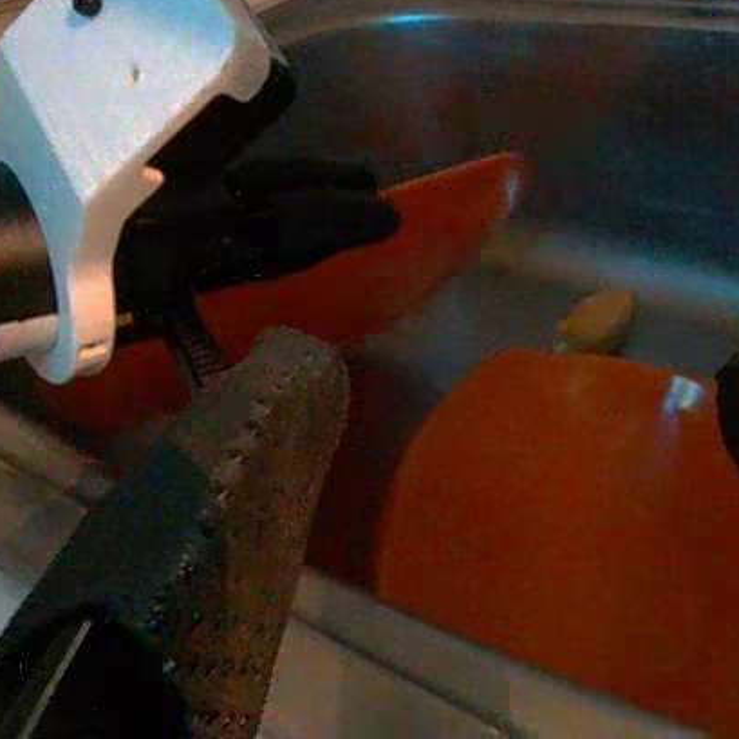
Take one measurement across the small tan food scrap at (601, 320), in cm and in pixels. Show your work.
Actual size ≈ 4.5 cm
Opposite edges: (562, 318), (632, 323)
Apparent size = √((632 - 562)² + (323 - 318)²) = 70 px
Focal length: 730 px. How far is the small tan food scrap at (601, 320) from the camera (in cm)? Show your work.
Distance = focal length × actual size / apparent size = 730 × 4.5 / 70 = 46.9 cm
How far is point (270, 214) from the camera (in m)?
0.210
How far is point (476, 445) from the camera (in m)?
0.326
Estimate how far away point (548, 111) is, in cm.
45.8
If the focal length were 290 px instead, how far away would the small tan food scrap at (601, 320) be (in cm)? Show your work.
Distance = focal length × actual size / apparent size = 290 × 4.5 / 70 = 18.6 cm
